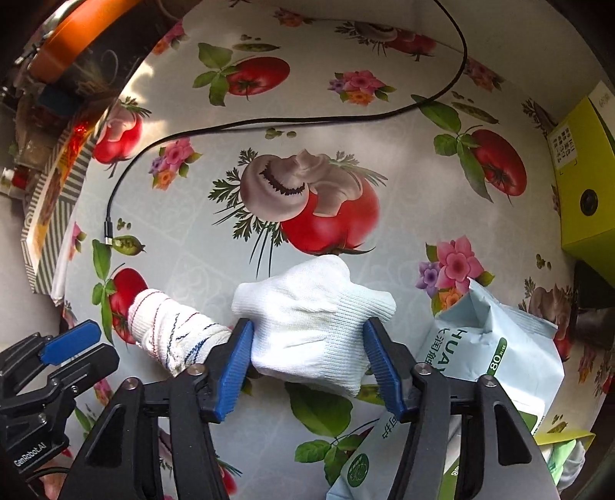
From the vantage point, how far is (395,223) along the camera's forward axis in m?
0.145

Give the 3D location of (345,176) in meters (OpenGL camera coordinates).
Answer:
(0.026, 0.058, -0.154)

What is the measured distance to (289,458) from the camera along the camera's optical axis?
129 mm

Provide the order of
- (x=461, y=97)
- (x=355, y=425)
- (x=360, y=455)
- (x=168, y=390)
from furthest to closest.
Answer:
1. (x=461, y=97)
2. (x=355, y=425)
3. (x=360, y=455)
4. (x=168, y=390)

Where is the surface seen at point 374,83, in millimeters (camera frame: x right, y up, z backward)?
(62, 163, -164)

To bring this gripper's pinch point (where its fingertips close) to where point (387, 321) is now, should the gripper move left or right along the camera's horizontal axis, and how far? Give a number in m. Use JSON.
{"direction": "right", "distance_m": 0.048}

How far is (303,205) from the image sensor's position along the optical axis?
154mm

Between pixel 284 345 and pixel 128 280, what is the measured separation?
0.158 meters

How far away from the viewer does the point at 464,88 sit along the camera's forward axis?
154mm

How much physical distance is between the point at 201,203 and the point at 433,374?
0.180 meters

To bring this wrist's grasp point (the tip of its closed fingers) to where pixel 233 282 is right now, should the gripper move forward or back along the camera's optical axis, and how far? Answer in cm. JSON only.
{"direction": "forward", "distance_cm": 2.3}

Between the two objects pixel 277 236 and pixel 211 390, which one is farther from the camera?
pixel 277 236

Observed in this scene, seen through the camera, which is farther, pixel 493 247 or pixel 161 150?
pixel 161 150

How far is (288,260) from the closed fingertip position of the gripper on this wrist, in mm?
45

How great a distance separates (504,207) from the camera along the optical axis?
0.446 ft

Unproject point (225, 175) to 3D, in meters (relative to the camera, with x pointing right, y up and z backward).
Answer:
(-0.062, 0.065, -0.165)

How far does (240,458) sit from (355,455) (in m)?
0.091

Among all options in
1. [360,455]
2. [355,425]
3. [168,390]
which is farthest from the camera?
[355,425]

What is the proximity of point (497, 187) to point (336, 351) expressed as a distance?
6.97 inches

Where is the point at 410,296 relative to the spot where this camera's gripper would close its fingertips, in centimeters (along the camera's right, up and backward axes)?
(6.4, 1.4, -0.8)

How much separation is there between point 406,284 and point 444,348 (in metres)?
0.050

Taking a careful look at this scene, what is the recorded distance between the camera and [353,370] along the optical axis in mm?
118

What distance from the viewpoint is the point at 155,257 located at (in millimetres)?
164

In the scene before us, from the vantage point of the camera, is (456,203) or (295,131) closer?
(456,203)

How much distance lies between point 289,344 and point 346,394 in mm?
54

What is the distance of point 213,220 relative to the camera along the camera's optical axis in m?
0.161

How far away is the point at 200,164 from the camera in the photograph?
170mm
